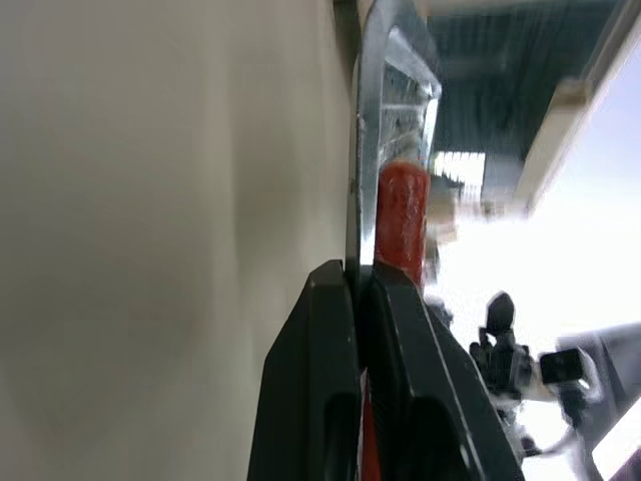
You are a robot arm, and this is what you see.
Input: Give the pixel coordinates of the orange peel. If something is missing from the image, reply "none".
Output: none
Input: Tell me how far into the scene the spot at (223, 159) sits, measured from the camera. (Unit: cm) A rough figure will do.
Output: 13cm
